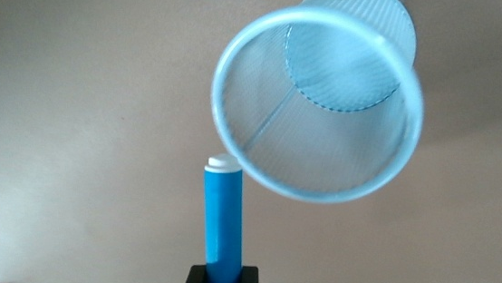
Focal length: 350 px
Give a pixel on a blue cup, and its distance along the optical axis in inches. Answer 'NOT_FOUND' if you can't see it.
Answer: [320, 113], 9.1 in
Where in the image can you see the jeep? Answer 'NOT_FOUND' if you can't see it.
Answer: NOT_FOUND
